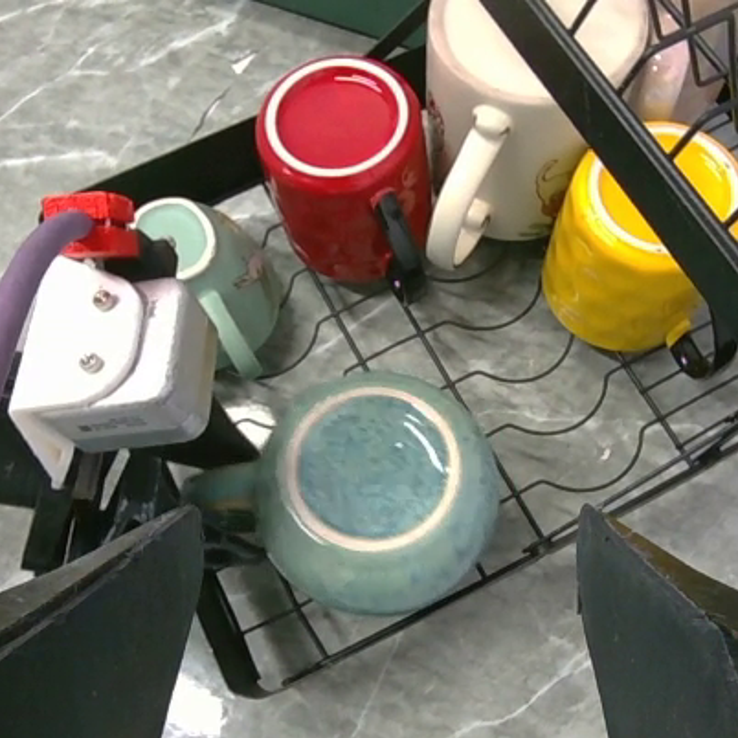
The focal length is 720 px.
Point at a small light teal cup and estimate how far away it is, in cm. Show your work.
Position in the image: (223, 276)
Edge pixels: (176, 197), (262, 346)
Apparent size = sqrt((262 - 176)^2 + (346 - 197)^2) = 172 px
Physical size ≈ 8.9 cm
Depth = focal length * physical size / apparent size = 720 * 8.9 / 172 = 37.3 cm
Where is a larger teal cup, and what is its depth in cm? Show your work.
Position in the image: (382, 489)
Edge pixels: (278, 570), (471, 415)
Apparent size = sqrt((471 - 278)^2 + (570 - 415)^2) = 248 px
Physical size ≈ 10.4 cm
Depth = focal length * physical size / apparent size = 720 * 10.4 / 248 = 30.2 cm
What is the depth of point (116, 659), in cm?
10.7
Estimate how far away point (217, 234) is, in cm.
36.7
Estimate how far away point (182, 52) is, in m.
0.508
